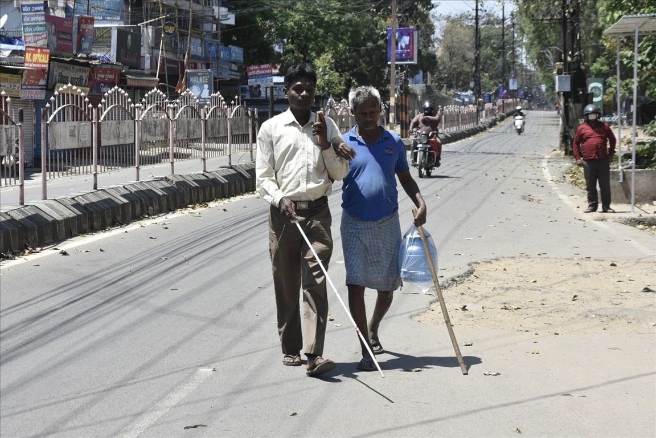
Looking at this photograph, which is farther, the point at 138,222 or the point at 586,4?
the point at 586,4

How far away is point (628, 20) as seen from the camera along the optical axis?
1231cm

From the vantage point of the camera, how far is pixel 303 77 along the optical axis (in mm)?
5039

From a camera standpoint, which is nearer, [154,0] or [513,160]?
[513,160]

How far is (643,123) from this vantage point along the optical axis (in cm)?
4616

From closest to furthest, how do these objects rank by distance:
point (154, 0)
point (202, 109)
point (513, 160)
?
point (202, 109), point (513, 160), point (154, 0)

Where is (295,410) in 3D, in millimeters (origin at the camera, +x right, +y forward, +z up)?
(-175, 4539, -1041)

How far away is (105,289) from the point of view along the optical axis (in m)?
7.73

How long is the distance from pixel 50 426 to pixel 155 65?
136 ft

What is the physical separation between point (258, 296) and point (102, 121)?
260 inches

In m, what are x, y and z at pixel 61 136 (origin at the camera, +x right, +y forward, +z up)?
(-3.87, 12.13, 1.19)

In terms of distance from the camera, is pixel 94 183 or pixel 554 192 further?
pixel 554 192

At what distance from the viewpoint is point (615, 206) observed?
14641 mm

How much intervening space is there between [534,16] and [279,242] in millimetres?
45960

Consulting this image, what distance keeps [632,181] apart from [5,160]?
9531 millimetres

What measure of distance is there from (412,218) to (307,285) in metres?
7.51

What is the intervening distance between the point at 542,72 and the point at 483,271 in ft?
222

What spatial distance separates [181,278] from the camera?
8.30m

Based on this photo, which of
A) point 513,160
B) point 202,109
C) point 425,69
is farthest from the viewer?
point 425,69

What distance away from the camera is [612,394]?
481cm

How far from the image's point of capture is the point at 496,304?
7230mm

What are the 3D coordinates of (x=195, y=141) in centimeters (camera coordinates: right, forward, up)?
(-261, 1645, 152)

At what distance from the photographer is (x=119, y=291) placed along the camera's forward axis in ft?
25.1
